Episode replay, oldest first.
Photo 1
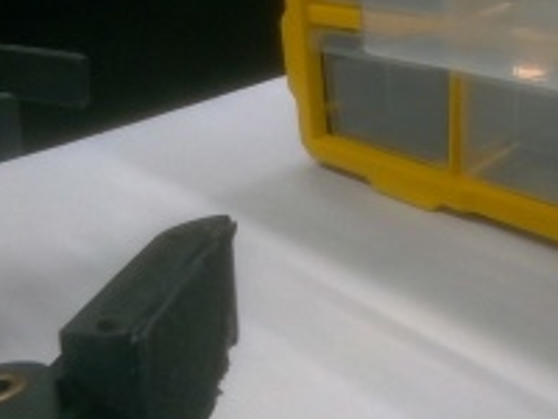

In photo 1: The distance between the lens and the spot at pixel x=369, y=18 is 27.4 centimetres.
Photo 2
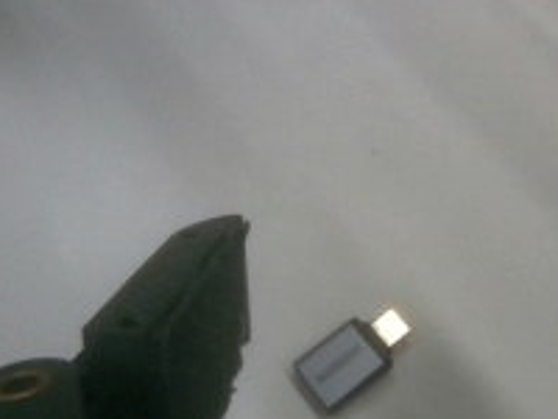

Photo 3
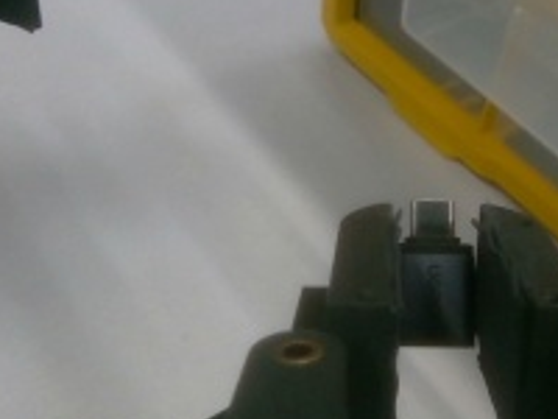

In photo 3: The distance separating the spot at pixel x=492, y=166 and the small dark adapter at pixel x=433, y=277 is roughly 24.4 centimetres.
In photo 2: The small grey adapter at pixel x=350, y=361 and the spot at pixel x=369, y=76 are 8.8 centimetres apart.
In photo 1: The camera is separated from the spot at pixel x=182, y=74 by 64.9 centimetres.
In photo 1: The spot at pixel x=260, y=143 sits 51.8 centimetres from the camera.
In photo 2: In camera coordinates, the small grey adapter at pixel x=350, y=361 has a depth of 13.8 centimetres.
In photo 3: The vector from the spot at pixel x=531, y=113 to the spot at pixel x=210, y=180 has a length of 19.0 centimetres.
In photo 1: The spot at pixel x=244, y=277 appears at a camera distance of 34.4 centimetres.
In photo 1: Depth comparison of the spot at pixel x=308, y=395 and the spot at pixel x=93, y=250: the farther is the spot at pixel x=93, y=250.
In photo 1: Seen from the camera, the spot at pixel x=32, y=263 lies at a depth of 38.6 centimetres.
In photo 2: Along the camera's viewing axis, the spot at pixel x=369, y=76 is 18.3 centimetres out.
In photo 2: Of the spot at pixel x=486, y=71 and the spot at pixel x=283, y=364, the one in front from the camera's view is the spot at pixel x=283, y=364.
